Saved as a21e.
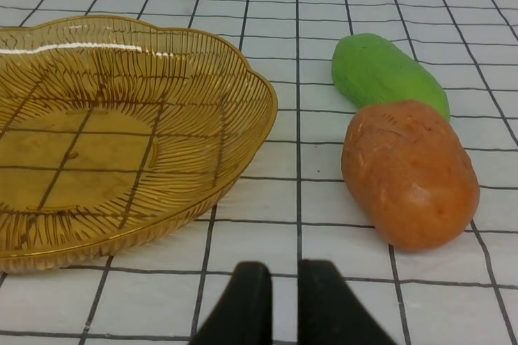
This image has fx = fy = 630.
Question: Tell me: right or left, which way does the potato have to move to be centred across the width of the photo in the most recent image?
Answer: left

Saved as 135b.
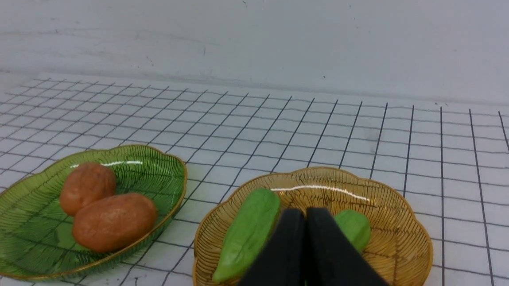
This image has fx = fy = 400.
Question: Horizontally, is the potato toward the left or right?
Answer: left

